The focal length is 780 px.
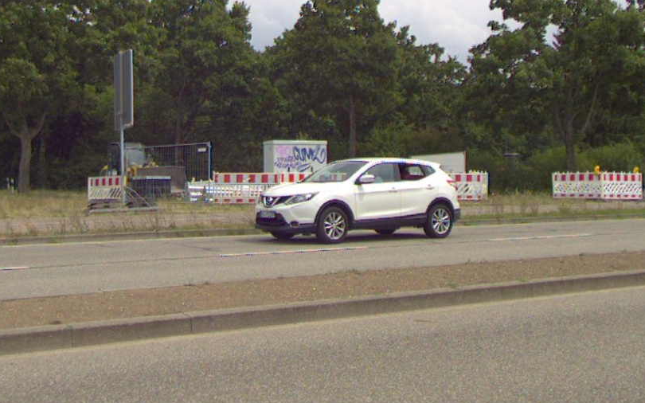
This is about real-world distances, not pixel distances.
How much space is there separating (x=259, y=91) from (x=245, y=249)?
1539 inches

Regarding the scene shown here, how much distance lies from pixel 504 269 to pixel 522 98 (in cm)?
3907

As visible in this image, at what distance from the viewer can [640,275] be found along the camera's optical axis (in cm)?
987

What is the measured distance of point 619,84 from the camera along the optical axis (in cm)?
4573

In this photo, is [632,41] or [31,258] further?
[632,41]

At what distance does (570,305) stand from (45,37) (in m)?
33.8

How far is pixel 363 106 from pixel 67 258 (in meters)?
48.5

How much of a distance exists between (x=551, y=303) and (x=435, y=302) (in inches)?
43.9

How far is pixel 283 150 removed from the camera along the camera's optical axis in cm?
2551

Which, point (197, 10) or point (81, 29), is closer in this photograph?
point (81, 29)

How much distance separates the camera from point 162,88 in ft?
189

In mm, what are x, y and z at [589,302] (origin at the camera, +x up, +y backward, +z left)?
(-916, -8136, -2523)

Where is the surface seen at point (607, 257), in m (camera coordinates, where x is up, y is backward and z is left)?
(-0.63, -10.35, -3.44)

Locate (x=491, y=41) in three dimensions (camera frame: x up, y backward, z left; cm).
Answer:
(832, -4356, -892)

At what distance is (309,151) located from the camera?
1031 inches

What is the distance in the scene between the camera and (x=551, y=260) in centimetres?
995

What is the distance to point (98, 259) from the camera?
10663 millimetres

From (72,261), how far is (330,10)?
118ft

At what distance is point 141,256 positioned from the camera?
1119cm

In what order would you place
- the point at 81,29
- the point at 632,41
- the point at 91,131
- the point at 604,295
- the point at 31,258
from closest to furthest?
the point at 604,295
the point at 31,258
the point at 81,29
the point at 632,41
the point at 91,131

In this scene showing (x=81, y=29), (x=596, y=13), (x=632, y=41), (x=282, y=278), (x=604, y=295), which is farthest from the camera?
(x=632, y=41)

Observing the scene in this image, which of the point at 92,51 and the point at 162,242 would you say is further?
the point at 92,51

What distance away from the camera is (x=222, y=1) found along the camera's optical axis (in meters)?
52.8
